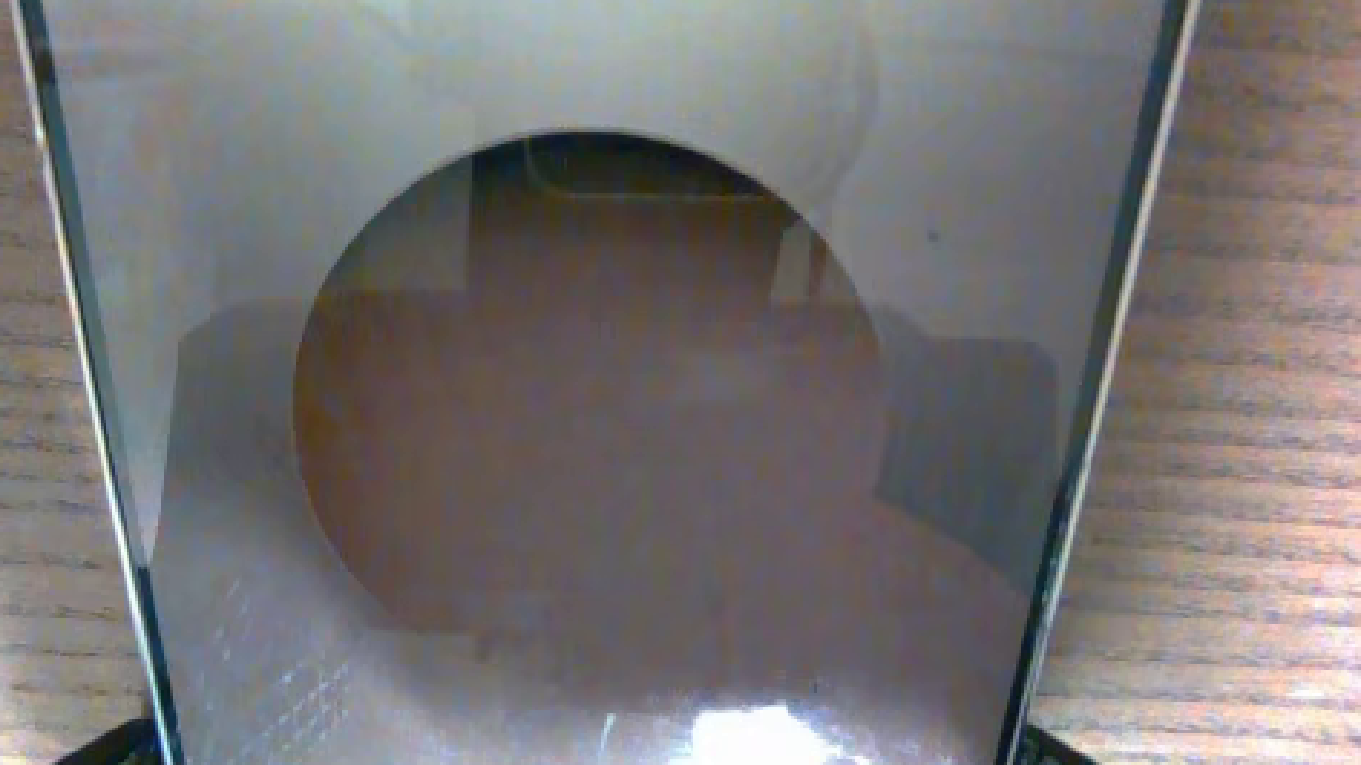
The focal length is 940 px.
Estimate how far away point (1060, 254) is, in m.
0.075
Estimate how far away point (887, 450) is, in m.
0.081
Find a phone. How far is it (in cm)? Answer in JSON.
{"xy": [599, 231], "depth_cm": 7.4}
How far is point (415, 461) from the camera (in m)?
0.082
